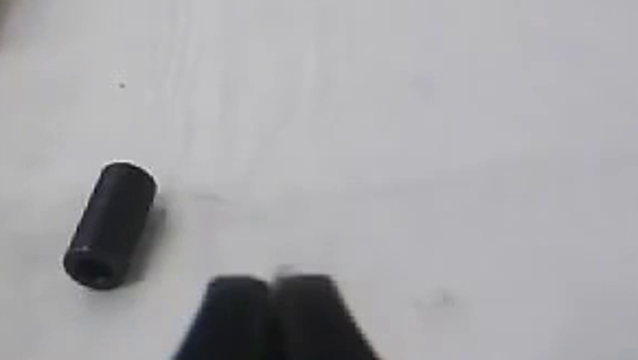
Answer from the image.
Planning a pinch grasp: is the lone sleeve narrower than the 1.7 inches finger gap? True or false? true
